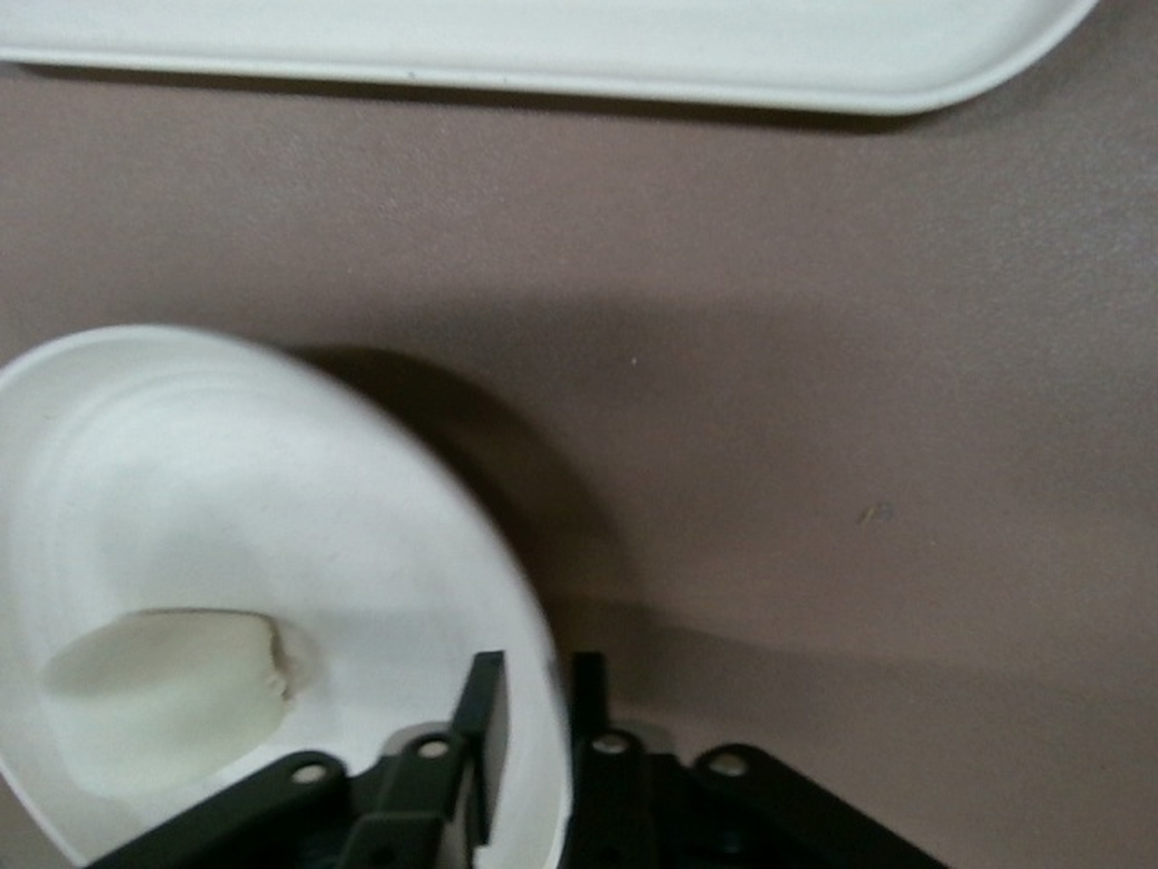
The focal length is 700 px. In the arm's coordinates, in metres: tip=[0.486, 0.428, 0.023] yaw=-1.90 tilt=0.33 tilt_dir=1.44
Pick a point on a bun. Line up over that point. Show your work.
Bun: pixel (163, 679)
Where the gripper would land: (540, 688)
Offset right in the picture ≈ -0.095 m
Offset up in the picture ≈ -0.003 m
Picture right, in the arm's axes = (cos(yaw), sin(yaw)) = (cos(-1.90), sin(-1.90)) = (-0.323, -0.946)
Picture up, in the arm's axes = (-sin(yaw), cos(yaw)) = (0.946, -0.323)
Move = offset right × picture right + offset up × picture up = -0.095 × (-0.323, -0.946) + (-0.003) × (0.946, -0.323) = (0.028, 0.091) m
Goal = tip + move = (0.486, 0.428) + (0.028, 0.091) = (0.514, 0.519) m
Length of the move = √(0.028² + 0.091²) = 0.095 m
Lined up before moving (within 0.02 m)? 0.095 ≥ 0.02, so no
